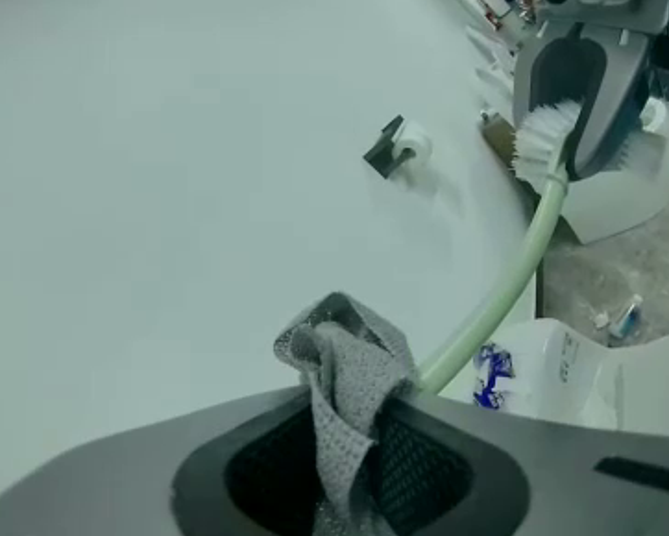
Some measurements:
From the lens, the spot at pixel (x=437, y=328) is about 74.6 cm away.
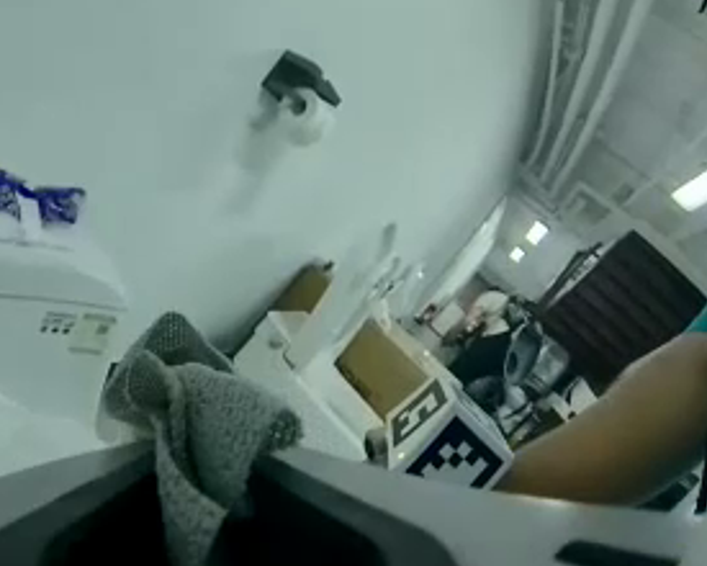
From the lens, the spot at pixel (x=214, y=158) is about 84.1 cm away.
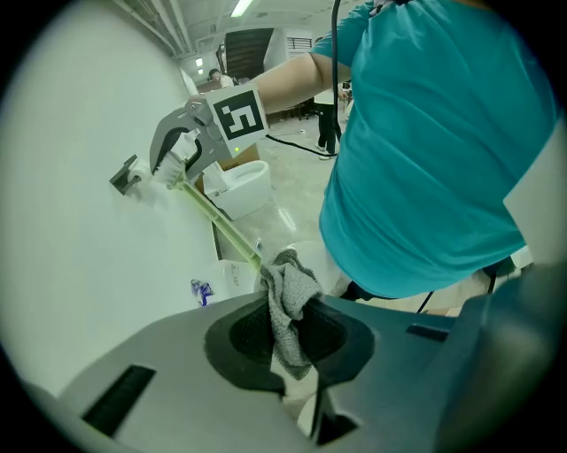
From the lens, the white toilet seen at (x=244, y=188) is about 125.5 cm away.
